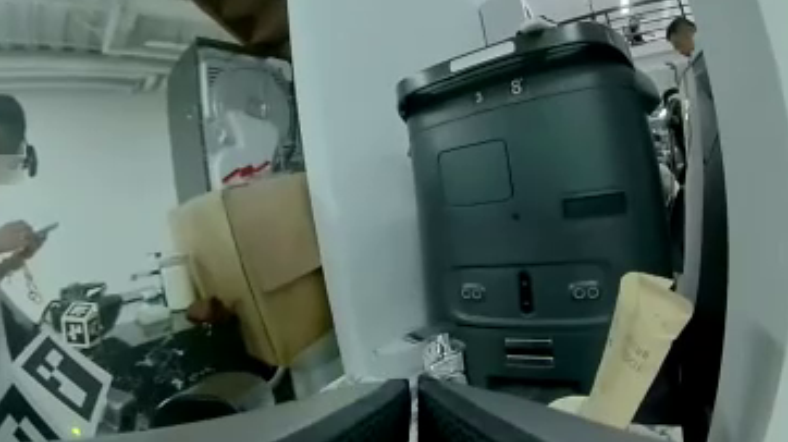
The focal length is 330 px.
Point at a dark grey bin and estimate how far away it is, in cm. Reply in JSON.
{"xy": [534, 197], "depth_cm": 59.3}
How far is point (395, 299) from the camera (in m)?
0.923
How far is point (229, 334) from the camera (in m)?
0.722
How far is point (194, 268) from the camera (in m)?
0.870
